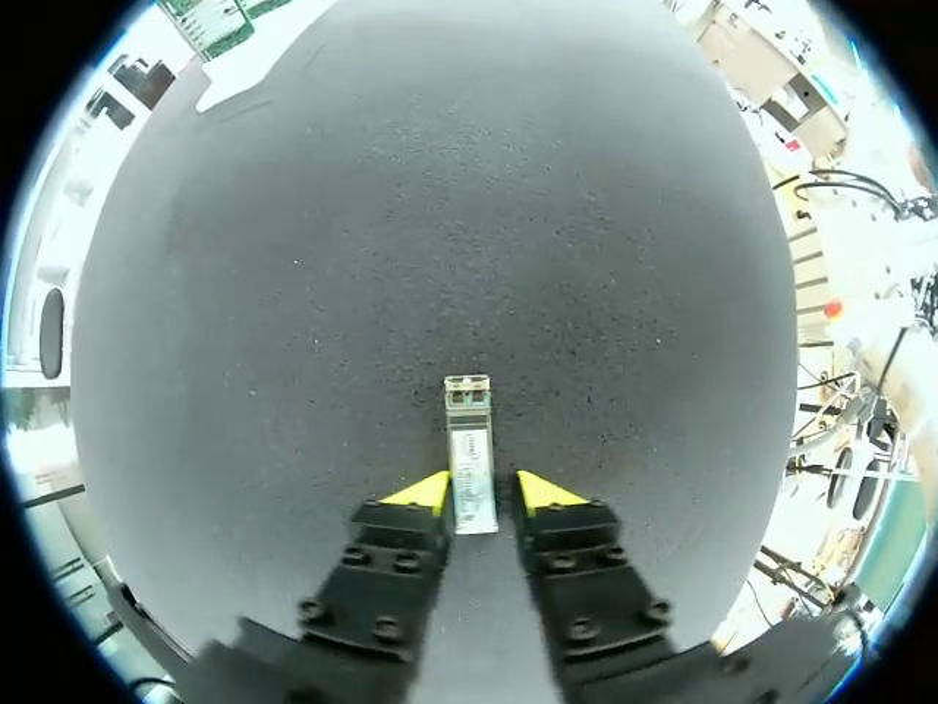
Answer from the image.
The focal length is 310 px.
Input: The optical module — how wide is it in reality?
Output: 0.6 in
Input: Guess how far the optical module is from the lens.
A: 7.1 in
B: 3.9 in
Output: B
